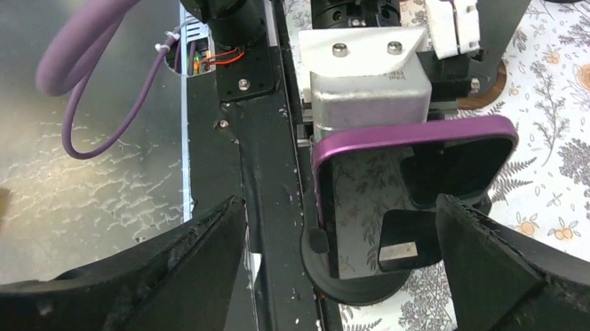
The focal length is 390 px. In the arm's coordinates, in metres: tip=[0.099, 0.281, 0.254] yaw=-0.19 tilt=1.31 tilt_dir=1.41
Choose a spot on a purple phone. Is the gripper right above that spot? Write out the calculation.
Purple phone: pixel (384, 168)
Where the gripper would land: (340, 202)
Gap right in the picture ≈ 0.017 m
Gap up in the picture ≈ 0.006 m
Picture right, in the arm's axes = (cos(yaw), sin(yaw)) = (cos(-0.19), sin(-0.19)) = (0.982, -0.189)
Picture up, in the arm's axes = (-sin(yaw), cos(yaw)) = (0.189, 0.982)
Move = gap right × picture right + gap up × picture up = 0.017 × (0.982, -0.189) + 0.006 × (0.189, 0.982) = (0.018, 0.003) m
Target = tip + move = (0.099, 0.281) + (0.018, 0.003) = (0.117, 0.284) m
Distance to move = √(0.018² + 0.003²) = 0.018 m
Lined up (within 0.02 m)? 0.018 < 0.02, so yes
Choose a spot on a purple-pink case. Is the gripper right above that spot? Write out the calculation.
Purple-pink case: pixel (491, 128)
Where the gripper would land: (340, 202)
Gap right in the picture ≈ 0.054 m
Gap up in the picture ≈ 0.015 m
Picture right, in the arm's axes = (cos(yaw), sin(yaw)) = (cos(-0.19), sin(-0.19)) = (0.982, -0.189)
Picture up, in the arm's axes = (-sin(yaw), cos(yaw)) = (0.189, 0.982)
Move = gap right × picture right + gap up × picture up = 0.054 × (0.982, -0.189) + 0.015 × (0.189, 0.982) = (0.056, 0.005) m
Target = tip + move = (0.099, 0.281) + (0.056, 0.005) = (0.155, 0.286) m
Distance to move = √(0.056² + 0.005²) = 0.056 m
Lined up (within 0.02 m)? 0.056 ≥ 0.02, so no
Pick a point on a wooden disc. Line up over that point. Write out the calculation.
Wooden disc: pixel (491, 95)
Where the gripper would land: (340, 202)
Gap right in the picture ≈ 0.144 m
Gap up in the picture ≈ 0.196 m
Picture right, in the arm's axes = (cos(yaw), sin(yaw)) = (cos(-0.19), sin(-0.19)) = (0.982, -0.189)
Picture up, in the arm's axes = (-sin(yaw), cos(yaw)) = (0.189, 0.982)
Move = gap right × picture right + gap up × picture up = 0.144 × (0.982, -0.189) + 0.196 × (0.189, 0.982) = (0.178, 0.165) m
Target = tip + move = (0.099, 0.281) + (0.178, 0.165) = (0.277, 0.446) m
Distance to move = √(0.178² + 0.165²) = 0.243 m
Lined up already (within 0.02 m)? 0.243 ≥ 0.02, so no
